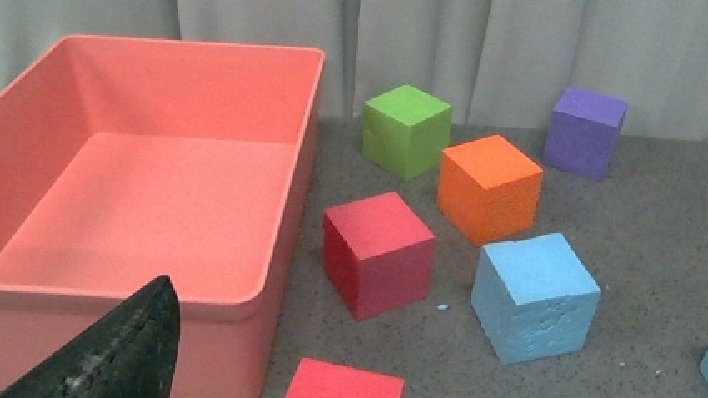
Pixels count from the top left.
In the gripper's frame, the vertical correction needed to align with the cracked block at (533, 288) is 20.9cm down.
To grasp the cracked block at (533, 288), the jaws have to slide right.
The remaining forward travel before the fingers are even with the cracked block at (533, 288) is 25.9cm.
